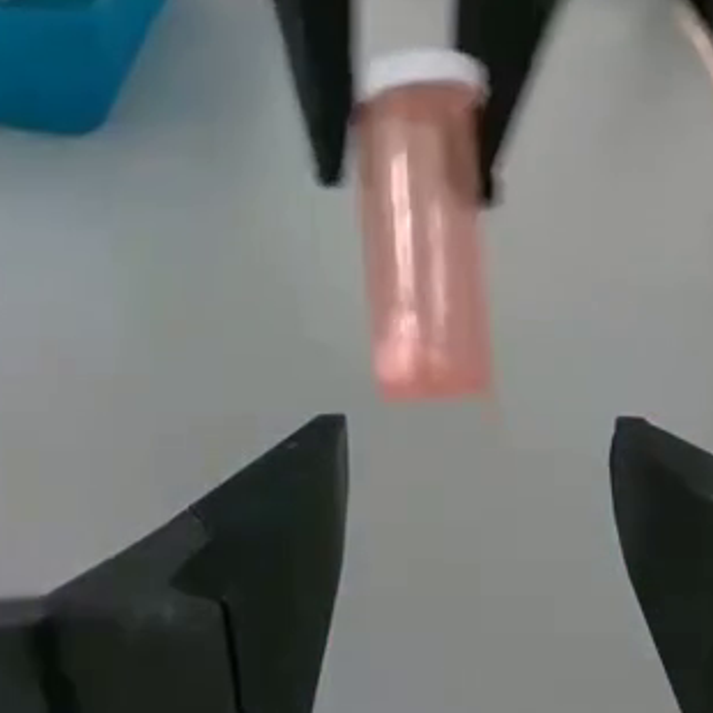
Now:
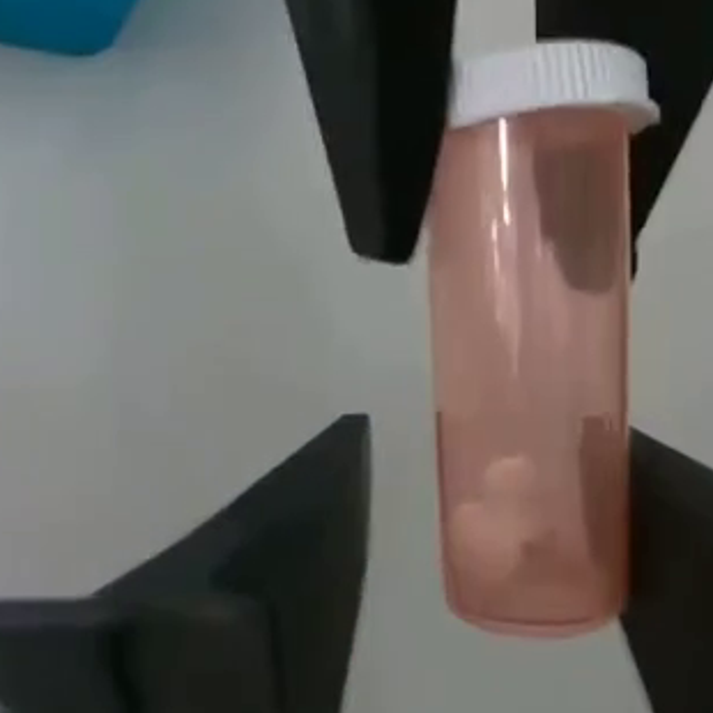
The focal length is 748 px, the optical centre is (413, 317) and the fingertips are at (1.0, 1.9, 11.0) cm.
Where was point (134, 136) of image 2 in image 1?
[125, 208]
